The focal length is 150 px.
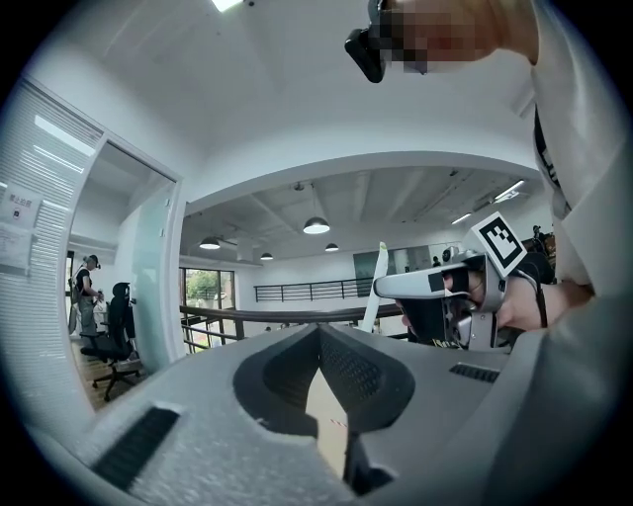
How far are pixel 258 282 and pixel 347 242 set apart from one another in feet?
15.731

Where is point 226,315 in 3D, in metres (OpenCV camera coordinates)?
(-0.786, 0.562, 1.132)

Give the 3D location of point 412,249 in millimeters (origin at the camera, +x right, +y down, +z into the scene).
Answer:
(4725, -104, 6624)

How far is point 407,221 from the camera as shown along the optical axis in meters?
6.668

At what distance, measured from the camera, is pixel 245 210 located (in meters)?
4.311

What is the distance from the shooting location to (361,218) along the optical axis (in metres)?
6.213

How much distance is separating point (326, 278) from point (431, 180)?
5.551 meters

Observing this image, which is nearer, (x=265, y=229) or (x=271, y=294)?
(x=265, y=229)

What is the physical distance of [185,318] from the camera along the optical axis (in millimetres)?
3687

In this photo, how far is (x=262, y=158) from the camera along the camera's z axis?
1.232 metres

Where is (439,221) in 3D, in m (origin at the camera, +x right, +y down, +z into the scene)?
(6.411, -1.562, 6.453)

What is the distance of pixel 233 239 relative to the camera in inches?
172.38

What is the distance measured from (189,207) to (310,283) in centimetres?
592.0

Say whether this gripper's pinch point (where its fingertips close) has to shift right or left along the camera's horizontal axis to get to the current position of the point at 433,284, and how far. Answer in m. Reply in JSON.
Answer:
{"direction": "right", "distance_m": 0.113}

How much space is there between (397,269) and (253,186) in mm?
7080

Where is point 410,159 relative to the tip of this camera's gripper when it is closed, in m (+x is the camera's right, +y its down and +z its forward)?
(0.803, -0.851, 0.935)

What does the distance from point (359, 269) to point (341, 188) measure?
4047 mm

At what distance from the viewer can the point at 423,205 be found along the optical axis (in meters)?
5.048

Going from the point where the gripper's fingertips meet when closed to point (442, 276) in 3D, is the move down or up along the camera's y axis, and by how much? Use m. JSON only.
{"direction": "up", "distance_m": 0.028}

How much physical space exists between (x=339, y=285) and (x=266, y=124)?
6.376 m

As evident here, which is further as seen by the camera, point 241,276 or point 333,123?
point 241,276

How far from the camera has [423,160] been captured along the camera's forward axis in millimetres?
1038

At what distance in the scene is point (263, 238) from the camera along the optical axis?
640.0 cm

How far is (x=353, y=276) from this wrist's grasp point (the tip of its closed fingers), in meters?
6.875

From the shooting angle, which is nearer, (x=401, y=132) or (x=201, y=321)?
(x=401, y=132)

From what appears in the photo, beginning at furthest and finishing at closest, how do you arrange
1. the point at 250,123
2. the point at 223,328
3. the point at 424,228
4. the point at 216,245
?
1. the point at 424,228
2. the point at 223,328
3. the point at 216,245
4. the point at 250,123

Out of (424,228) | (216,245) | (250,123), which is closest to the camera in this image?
(250,123)
